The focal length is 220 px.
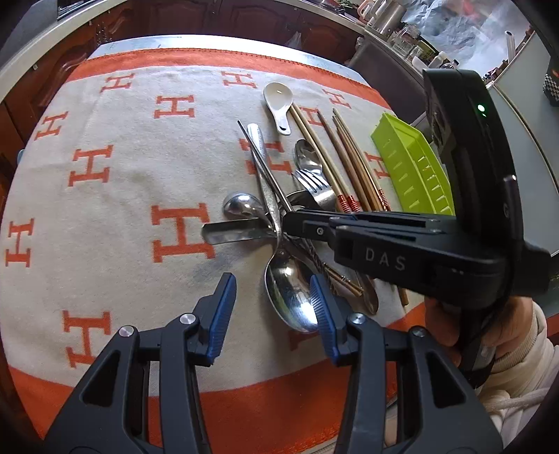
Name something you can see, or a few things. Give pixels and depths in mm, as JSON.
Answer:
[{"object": "large steel spoon", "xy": [290, 293], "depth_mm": 139}]

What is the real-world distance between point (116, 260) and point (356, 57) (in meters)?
1.271

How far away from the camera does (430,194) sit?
0.965 ft

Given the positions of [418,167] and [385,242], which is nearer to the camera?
[385,242]

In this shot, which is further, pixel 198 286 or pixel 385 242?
pixel 198 286

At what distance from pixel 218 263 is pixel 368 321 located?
10.9 centimetres

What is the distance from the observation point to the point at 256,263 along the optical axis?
158mm

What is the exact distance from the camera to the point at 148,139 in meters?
0.169

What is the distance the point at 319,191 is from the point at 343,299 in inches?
4.56

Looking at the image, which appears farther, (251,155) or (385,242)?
(251,155)

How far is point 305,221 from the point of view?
14.8cm

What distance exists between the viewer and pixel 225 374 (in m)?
0.115

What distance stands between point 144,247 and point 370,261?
14.2 cm

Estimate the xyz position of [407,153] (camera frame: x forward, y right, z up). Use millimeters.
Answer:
(233, 175, 86)

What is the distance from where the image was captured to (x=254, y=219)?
0.169m

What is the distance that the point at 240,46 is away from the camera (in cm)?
31.9

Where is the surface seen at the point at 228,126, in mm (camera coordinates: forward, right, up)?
(207, -47, 97)

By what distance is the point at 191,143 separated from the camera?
0.601 ft
